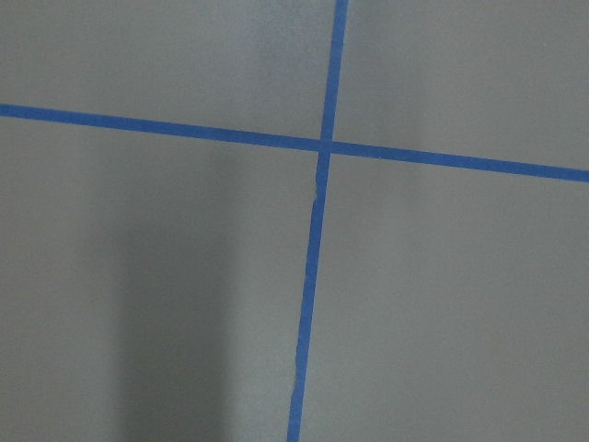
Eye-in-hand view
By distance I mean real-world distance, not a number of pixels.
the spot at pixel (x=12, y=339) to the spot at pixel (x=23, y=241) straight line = 0.08 meters
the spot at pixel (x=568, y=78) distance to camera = 0.36 meters
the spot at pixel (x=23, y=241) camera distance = 0.34 meters
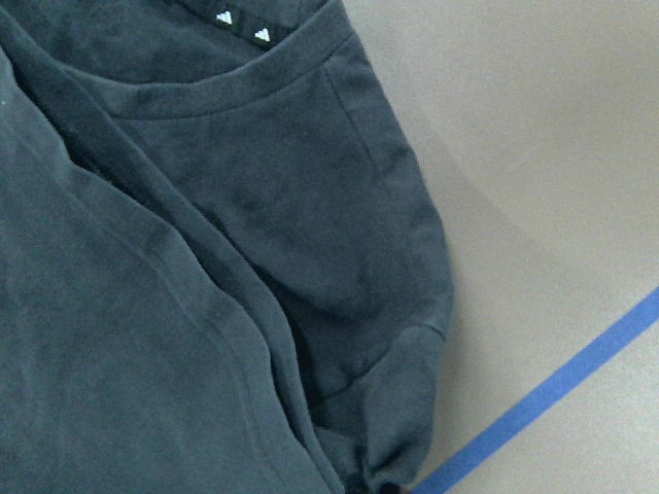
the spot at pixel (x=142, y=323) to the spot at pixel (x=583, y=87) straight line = 0.21 meters
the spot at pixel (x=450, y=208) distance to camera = 0.20 meters
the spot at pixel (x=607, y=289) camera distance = 0.19 meters
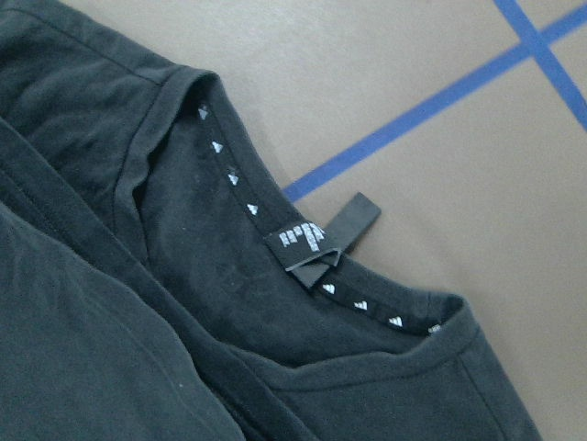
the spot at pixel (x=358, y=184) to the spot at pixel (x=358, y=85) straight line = 0.05 meters
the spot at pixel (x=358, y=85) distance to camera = 0.23 meters
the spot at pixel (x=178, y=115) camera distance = 0.23 meters
